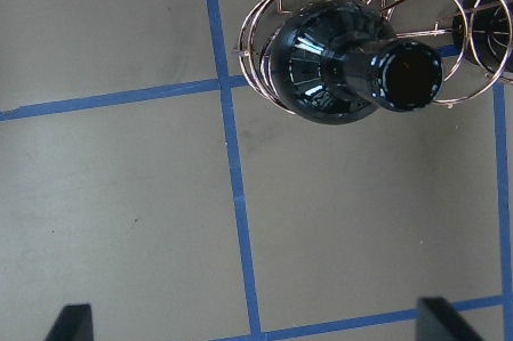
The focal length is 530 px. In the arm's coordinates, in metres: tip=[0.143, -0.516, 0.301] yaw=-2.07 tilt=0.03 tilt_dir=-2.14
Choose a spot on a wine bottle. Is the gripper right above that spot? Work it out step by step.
Wine bottle: at (342, 66)
Going straight down, the gripper lands at: (215, 152)
Error right in the image ≈ 0.052 m
Error up in the image ≈ 0.073 m
Image right, in the arm's axes = (cos(yaw), sin(yaw)) = (cos(-2.07), sin(-2.07)) = (-0.479, -0.878)
Image up, in the arm's axes = (-sin(yaw), cos(yaw)) = (0.878, -0.479)
Move = error right * image right + error up * image up = 0.052 * (-0.479, -0.878) + 0.073 * (0.878, -0.479) = (0.039, -0.081) m
New position = tip + move = (0.143, -0.516) + (0.039, -0.081) = (0.182, -0.597) m
Distance to move = sqrt(0.039^2 + (-0.081)^2) = 0.090 m
Lined up (within 0.02 m)? 0.090 >= 0.02, so no
